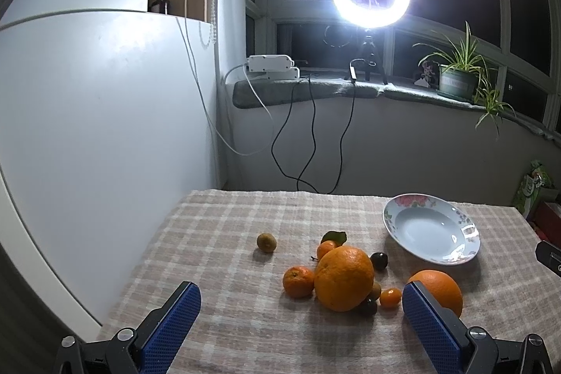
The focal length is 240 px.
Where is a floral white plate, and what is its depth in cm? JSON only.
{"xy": [426, 226], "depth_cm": 38.2}
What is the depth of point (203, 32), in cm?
44.6
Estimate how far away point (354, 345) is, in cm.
22.5
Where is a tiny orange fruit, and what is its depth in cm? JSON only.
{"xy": [299, 278], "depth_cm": 27.2}
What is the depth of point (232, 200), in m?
0.450
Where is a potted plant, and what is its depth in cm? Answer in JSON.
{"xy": [463, 71], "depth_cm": 54.0}
